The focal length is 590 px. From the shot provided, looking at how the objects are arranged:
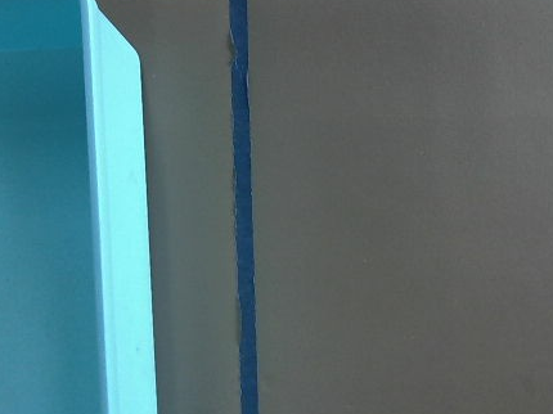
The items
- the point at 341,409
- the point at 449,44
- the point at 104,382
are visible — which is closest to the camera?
the point at 104,382

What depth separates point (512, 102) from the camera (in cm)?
32.9

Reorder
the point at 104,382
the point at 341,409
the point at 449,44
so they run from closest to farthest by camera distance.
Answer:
1. the point at 104,382
2. the point at 449,44
3. the point at 341,409

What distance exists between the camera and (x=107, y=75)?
0.258m

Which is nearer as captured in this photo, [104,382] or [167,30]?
[104,382]

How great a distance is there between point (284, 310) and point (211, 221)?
6.6cm

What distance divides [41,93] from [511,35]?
10.51 inches

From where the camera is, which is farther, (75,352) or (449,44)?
(75,352)

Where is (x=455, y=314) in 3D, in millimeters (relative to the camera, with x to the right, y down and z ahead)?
(103, 62, 341)

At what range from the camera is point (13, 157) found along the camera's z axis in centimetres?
34.3

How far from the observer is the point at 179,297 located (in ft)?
1.140

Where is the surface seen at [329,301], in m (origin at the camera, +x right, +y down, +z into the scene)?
(0.031, 0.054, 0.344)

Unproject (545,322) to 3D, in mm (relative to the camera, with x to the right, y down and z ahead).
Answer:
(155, 66, 339)

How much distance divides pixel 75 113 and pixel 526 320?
0.283m

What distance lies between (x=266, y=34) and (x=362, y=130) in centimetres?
7.7

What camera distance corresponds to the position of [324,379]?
13.70 inches

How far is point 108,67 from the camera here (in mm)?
259

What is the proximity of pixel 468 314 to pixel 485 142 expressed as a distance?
99mm

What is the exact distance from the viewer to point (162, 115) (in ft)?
1.111

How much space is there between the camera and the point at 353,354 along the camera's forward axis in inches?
13.62

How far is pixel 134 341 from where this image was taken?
0.296m

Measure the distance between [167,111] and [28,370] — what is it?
16.9cm
